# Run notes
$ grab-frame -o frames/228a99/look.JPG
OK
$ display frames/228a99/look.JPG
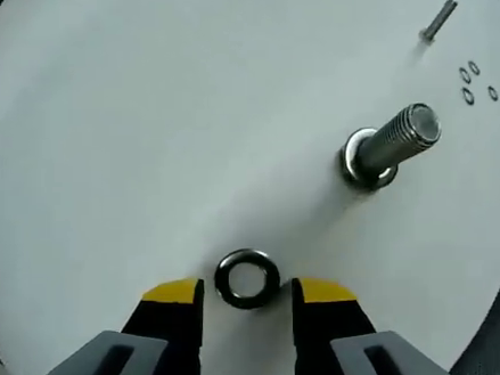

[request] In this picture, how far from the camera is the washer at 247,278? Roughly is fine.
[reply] 13 cm.
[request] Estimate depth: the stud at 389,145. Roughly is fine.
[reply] 9 cm.
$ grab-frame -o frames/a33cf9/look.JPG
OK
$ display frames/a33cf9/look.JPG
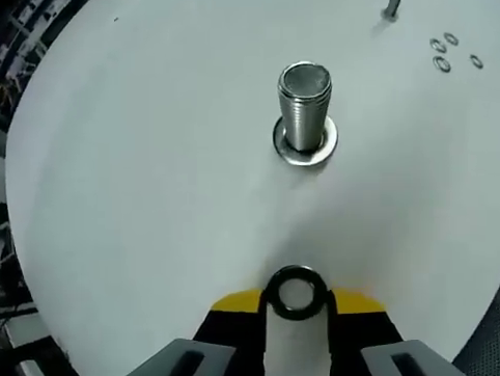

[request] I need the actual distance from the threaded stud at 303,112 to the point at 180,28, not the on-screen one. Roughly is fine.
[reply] 20 cm.
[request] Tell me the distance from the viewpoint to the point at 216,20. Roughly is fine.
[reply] 17 cm.
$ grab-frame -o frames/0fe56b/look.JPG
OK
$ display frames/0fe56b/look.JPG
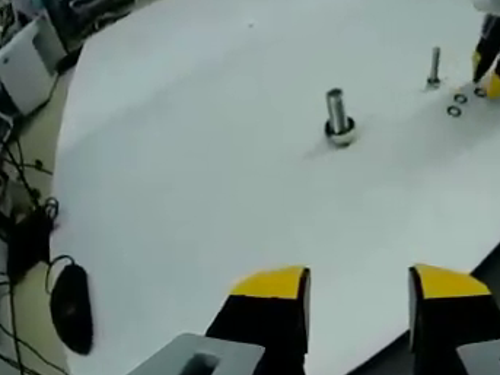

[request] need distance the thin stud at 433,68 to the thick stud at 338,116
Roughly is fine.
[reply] 17 cm.
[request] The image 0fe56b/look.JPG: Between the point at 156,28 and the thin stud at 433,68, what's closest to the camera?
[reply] The thin stud at 433,68.
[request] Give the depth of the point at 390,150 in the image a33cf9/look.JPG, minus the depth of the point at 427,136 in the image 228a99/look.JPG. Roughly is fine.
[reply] 5 cm.
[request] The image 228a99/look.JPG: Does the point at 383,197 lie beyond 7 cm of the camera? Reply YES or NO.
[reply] YES.
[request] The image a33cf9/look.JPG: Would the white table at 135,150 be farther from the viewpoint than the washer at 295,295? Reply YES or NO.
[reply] YES.
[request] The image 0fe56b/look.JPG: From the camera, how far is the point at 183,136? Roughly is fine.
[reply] 44 cm.
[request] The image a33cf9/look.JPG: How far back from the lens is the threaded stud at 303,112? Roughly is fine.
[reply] 8 cm.
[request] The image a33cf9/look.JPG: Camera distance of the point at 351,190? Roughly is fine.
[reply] 12 cm.
